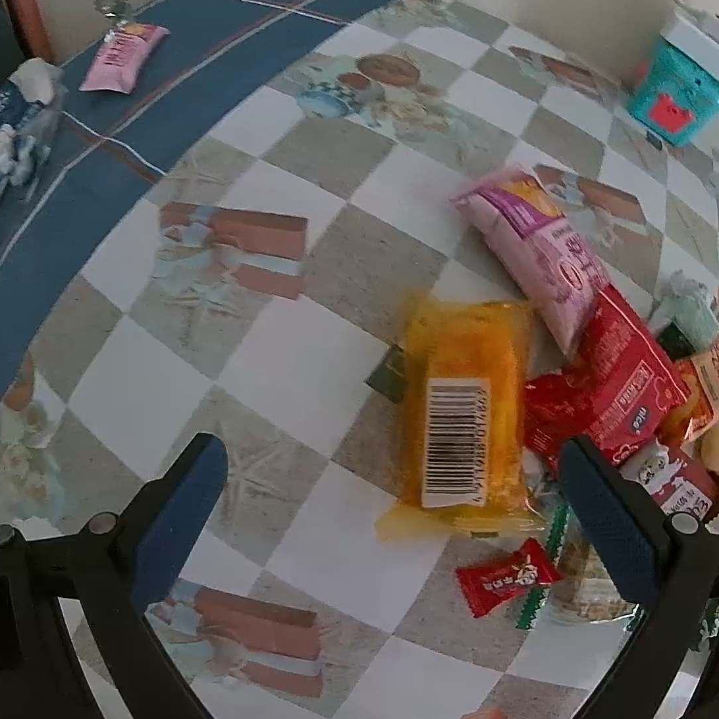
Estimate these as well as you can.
Prompt: Pretend the robot grabs the pink packet at (x=122, y=53) and brings it to the yellow packet at (x=463, y=353). Does the gripper carry it left or right in the frame?
Response: right

Prompt: Is the 0.01 metres finger gap too small to fit the barcode label? Return a boolean.
Response: true

Prompt: In this wrist-camera shot, is the pink packet at (x=122, y=53) to the right or the left of the barcode label?
Response: left

Prompt: Up or down in the image: which way must the barcode label move to reach the pink packet at (x=122, y=53)?
Response: up

Prompt: Depth check: is the barcode label closer to or farther from the camera than the pink packet at (x=122, y=53) is? Answer closer or farther.
Response: closer

Prompt: Which direction in the image, down or up, should the pink packet at (x=122, y=53) be moved toward the yellow packet at (x=463, y=353)?
Response: down

